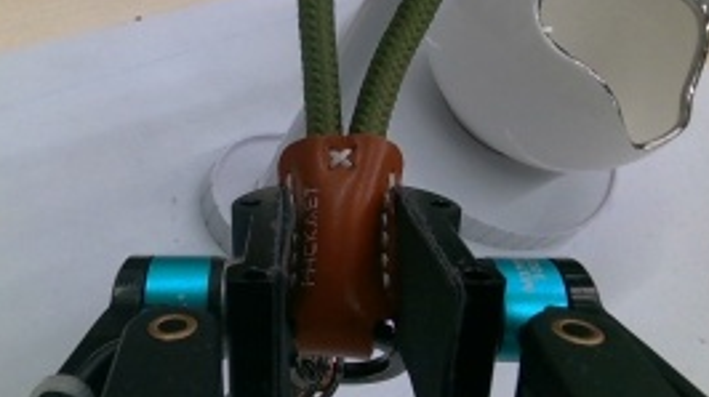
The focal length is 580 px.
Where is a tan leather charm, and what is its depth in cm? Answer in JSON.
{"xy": [337, 171], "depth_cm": 10.6}
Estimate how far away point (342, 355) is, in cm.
10.0
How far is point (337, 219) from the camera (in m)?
0.102
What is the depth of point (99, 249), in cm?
21.4
